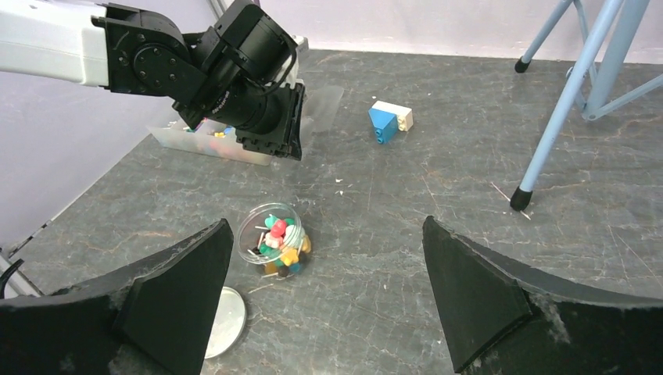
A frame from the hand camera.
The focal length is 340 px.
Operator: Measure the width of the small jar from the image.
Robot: 0.078 meters
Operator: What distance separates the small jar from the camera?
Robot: 0.424 meters
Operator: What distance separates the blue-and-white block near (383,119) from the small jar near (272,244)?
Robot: 0.257 meters
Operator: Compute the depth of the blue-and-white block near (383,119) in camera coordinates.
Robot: 0.526 meters
